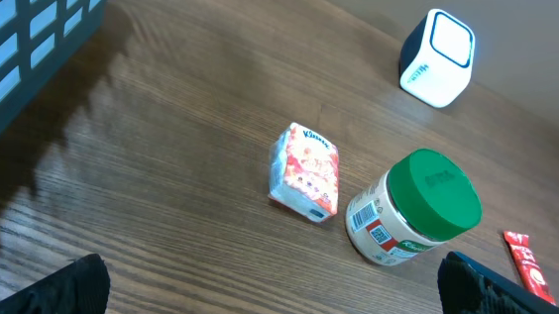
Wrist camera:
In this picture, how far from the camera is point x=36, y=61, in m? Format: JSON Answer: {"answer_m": 0.187}
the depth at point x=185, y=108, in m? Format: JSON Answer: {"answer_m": 0.283}
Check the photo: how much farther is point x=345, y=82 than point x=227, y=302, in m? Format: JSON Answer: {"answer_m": 0.218}
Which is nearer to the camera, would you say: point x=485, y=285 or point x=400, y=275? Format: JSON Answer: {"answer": "point x=485, y=285"}
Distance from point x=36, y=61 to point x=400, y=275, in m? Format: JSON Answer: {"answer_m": 0.309}
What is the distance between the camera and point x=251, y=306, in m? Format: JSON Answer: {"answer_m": 0.210}
